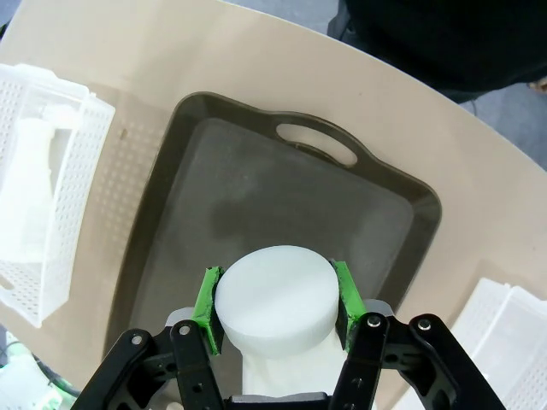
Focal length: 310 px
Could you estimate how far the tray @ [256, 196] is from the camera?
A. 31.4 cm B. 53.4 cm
A
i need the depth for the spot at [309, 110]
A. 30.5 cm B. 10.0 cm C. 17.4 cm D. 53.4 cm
A
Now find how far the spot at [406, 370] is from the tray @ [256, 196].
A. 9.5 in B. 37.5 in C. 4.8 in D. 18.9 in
A
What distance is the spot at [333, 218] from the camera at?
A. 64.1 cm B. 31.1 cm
B
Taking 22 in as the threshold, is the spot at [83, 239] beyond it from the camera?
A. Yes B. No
B
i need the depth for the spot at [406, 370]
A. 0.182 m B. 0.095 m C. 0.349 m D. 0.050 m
B
